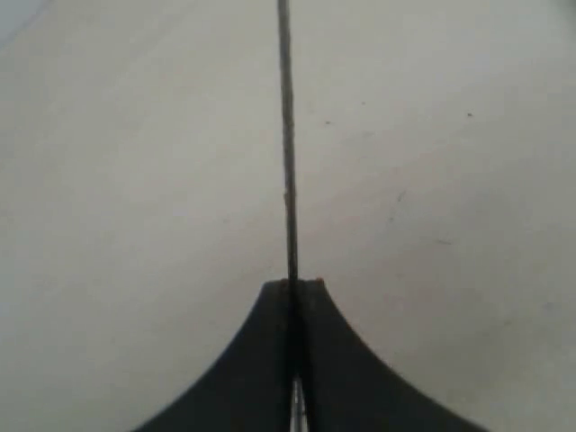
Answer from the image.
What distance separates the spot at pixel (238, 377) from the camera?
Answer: 7.4 centimeters from the camera.
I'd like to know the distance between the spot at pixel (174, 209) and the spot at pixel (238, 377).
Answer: ~22.1 centimeters
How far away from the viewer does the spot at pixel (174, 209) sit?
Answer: About 28.4 centimeters from the camera.
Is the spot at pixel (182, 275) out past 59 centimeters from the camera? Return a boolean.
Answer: False
